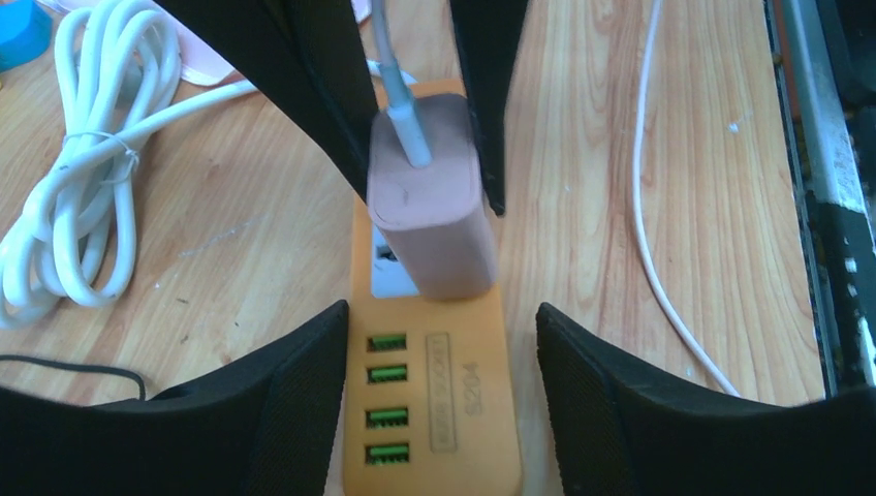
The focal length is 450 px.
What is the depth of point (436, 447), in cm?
11.8
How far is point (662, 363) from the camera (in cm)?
14.9
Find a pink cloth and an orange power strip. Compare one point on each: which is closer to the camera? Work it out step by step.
Pink cloth: at (208, 69), depth ~ 26.1 cm
Orange power strip: at (430, 419), depth ~ 12.1 cm
Comparison: 12.1 < 26.1
Closer to the camera: orange power strip
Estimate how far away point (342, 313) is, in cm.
13.2
